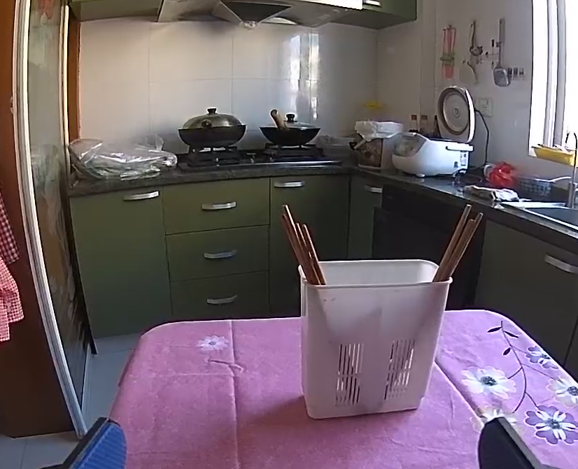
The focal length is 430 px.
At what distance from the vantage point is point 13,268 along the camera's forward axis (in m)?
1.079

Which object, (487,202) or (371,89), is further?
(371,89)

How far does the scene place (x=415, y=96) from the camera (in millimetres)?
2237

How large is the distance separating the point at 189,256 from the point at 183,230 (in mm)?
126

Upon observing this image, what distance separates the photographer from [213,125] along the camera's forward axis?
1914 millimetres

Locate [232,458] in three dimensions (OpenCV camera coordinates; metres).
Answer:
(-0.056, 0.212, 0.368)

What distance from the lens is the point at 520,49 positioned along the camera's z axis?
62.84 inches

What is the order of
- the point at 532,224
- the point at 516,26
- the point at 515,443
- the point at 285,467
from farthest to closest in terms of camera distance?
the point at 516,26
the point at 532,224
the point at 285,467
the point at 515,443

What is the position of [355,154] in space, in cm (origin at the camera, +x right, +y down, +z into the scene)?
(32.1, -39.8, 206.9)

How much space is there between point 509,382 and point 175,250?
5.192 ft

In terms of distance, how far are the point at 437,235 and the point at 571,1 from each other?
4.263 feet

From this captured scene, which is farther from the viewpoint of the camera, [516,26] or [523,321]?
[516,26]

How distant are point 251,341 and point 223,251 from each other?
1361 millimetres

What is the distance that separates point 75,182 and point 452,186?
1.506 meters

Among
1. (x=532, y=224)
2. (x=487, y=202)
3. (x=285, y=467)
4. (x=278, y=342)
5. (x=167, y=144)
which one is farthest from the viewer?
(x=167, y=144)

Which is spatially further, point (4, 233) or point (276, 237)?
point (276, 237)

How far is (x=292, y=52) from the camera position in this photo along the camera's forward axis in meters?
2.350

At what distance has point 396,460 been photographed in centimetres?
36.0

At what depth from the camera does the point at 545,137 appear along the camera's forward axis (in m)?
1.635

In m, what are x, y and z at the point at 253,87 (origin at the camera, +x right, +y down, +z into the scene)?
(-0.198, -0.830, 2.320)

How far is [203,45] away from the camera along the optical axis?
2170 mm

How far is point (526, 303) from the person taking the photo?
1.080 m

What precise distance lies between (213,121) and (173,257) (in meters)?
0.643
